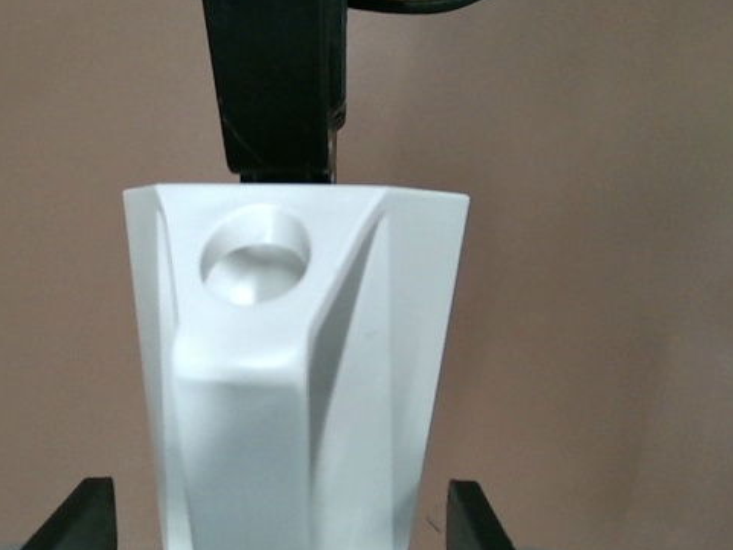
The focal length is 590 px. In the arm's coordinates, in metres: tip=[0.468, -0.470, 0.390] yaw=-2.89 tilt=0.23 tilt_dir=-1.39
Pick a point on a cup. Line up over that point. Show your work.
Cup: at (284, 427)
Spot straight below the gripper: (280, 517)
Error right in the image: about 0.005 m
Error up in the image: about 0.032 m
Image right, in the arm's axes = (cos(yaw), sin(yaw)) = (cos(-2.89), sin(-2.89)) = (-0.969, -0.249)
Image up, in the arm's axes = (-sin(yaw), cos(yaw)) = (0.249, -0.969)
Move = error right * image right + error up * image up = 0.005 * (-0.969, -0.249) + 0.032 * (0.249, -0.969) = (0.003, -0.032) m
Target = tip + move = (0.468, -0.470) + (0.003, -0.032) = (0.471, -0.502) m
Distance to move = sqrt(0.003^2 + (-0.032)^2) = 0.032 m
Lined up before moving (within 0.02 m)? 0.032 >= 0.02, so no
